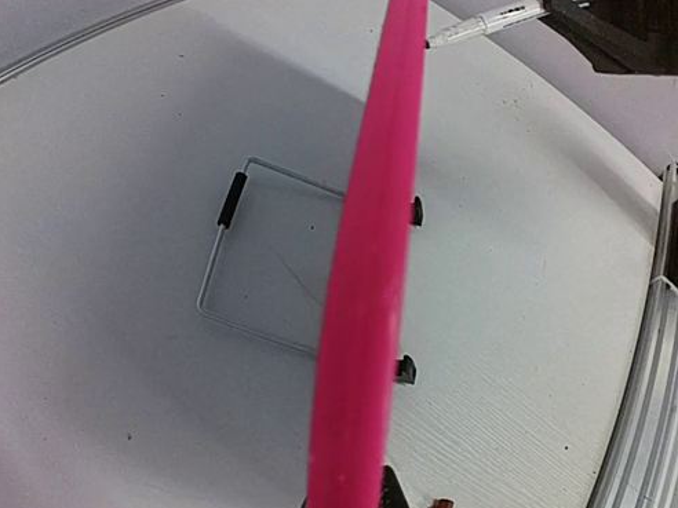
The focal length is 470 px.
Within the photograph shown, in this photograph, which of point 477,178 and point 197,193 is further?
point 477,178

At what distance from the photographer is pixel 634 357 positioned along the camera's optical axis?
44.3 centimetres

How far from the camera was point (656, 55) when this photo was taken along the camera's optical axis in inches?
7.52

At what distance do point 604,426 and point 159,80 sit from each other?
0.576 metres

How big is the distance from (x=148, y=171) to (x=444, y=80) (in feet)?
1.349

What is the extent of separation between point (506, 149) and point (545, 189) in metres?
0.071

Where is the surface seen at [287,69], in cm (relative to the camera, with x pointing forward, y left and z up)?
(51.8, 6.2, 21.5)

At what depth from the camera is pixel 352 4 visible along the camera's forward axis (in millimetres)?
648

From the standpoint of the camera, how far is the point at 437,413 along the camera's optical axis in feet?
1.150

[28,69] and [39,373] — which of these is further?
[28,69]

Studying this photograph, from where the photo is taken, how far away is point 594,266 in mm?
496

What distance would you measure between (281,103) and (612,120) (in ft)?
1.938

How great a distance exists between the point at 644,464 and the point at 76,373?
1.653 feet

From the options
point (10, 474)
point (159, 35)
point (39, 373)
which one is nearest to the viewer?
point (10, 474)

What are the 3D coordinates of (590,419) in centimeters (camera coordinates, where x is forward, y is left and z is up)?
(38.5, -23.8, -16.0)

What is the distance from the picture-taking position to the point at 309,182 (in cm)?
43.6

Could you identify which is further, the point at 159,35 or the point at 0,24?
the point at 159,35

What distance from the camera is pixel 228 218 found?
15.04 inches

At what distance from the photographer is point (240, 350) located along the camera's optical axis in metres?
0.336

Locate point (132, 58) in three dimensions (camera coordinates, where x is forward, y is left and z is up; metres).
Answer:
(0.463, 0.234, 0.218)

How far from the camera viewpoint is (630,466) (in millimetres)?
357

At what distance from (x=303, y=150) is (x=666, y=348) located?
46.9 cm

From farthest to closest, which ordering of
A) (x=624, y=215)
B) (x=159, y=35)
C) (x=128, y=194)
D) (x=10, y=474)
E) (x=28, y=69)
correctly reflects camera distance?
1. (x=624, y=215)
2. (x=159, y=35)
3. (x=28, y=69)
4. (x=128, y=194)
5. (x=10, y=474)
